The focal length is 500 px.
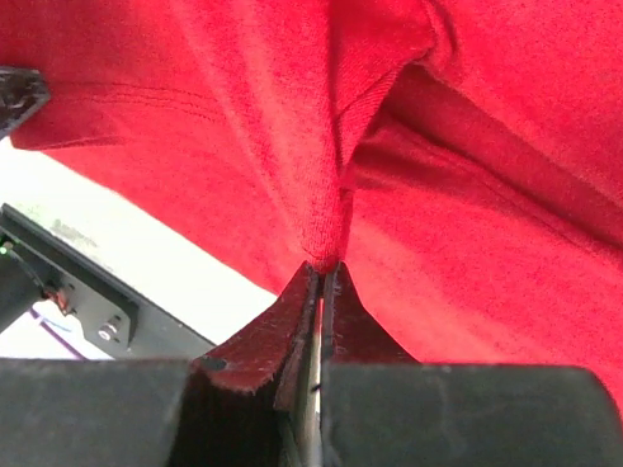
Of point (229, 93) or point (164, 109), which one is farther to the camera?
point (164, 109)

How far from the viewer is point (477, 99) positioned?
0.453 ft

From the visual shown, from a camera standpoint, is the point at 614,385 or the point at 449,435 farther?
the point at 614,385

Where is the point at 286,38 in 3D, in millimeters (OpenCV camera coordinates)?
(-6, -50, 125)

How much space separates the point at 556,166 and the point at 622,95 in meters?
0.03

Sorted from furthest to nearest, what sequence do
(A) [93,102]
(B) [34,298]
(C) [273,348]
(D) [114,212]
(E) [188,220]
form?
(B) [34,298] > (D) [114,212] > (E) [188,220] > (A) [93,102] > (C) [273,348]

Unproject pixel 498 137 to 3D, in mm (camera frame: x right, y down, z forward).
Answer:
(56, -29, 145)

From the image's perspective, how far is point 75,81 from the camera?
20.2 cm

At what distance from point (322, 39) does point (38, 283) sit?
330 mm

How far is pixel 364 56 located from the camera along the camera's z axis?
0.13 m

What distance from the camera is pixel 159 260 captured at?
304 millimetres

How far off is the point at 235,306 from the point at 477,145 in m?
0.19

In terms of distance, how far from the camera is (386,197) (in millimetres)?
178

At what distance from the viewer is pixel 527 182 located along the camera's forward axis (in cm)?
15.0

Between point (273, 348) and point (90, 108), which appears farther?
point (90, 108)

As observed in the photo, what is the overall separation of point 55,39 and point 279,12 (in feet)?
0.39

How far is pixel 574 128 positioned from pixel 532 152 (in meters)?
0.01

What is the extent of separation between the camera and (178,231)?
0.26 meters

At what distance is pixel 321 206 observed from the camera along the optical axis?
5.32 inches

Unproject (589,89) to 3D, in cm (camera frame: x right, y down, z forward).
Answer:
(7.2, -3.7, 12.3)

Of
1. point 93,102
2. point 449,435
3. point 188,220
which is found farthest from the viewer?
point 188,220

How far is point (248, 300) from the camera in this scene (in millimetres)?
284

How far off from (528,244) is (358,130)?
0.242 feet
